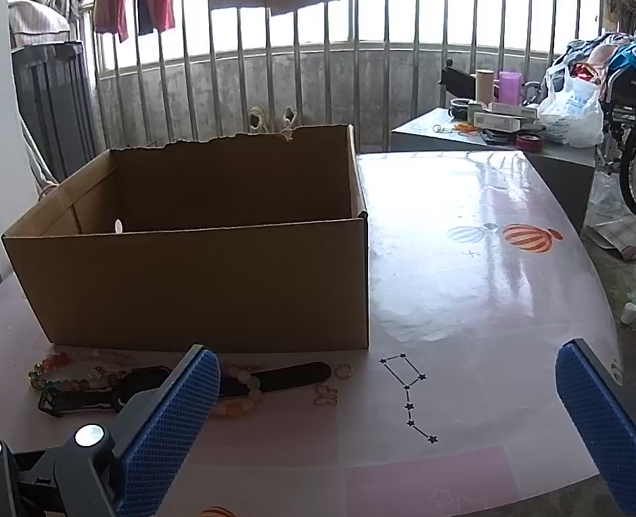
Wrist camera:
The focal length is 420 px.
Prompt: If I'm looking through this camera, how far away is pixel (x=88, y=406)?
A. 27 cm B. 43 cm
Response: A

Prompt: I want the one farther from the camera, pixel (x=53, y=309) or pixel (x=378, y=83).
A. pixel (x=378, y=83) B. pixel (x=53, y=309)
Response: A

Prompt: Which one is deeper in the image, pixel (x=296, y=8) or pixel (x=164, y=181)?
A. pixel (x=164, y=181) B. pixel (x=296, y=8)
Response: B

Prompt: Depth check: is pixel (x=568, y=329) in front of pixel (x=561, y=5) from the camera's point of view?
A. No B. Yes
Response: B

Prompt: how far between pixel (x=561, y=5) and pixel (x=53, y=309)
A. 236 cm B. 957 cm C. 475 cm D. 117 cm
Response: A

